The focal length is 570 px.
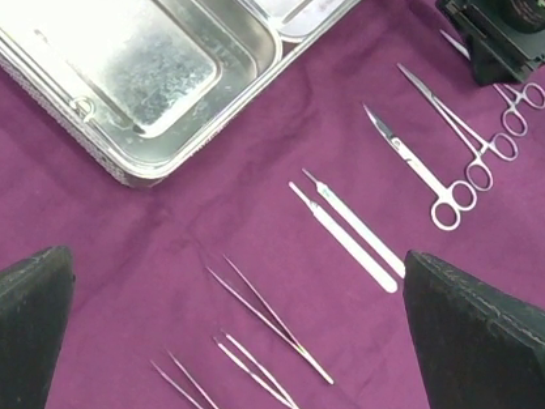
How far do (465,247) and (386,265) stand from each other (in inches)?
3.15

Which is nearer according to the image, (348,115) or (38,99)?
(38,99)

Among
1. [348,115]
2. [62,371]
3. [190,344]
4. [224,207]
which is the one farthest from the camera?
[348,115]

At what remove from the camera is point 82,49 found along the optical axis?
43.7cm

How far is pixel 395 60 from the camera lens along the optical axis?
52.6 cm

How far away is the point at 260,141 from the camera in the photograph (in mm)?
468

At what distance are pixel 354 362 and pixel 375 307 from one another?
47 millimetres

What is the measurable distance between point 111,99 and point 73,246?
0.118 meters

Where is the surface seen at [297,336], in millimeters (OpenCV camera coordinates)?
(19, 102, 440)

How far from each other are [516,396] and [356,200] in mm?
394

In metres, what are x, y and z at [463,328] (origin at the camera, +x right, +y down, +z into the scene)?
(0.037, 0.024, 0.111)

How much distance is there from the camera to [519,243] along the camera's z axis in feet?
1.700

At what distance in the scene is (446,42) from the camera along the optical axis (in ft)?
1.793

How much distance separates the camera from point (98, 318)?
40.1cm

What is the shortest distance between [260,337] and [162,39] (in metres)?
0.252

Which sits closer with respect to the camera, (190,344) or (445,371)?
(445,371)

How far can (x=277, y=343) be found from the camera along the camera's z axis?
435mm

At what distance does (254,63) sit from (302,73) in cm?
4.7

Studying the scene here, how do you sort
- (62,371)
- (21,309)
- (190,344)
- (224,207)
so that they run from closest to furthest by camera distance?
(21,309) → (62,371) → (190,344) → (224,207)

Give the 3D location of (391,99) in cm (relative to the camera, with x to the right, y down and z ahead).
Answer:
(10.7, -9.5, 51.5)

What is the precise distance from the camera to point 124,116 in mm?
436

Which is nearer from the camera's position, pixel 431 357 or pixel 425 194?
pixel 431 357

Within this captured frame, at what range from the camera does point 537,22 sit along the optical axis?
426 millimetres
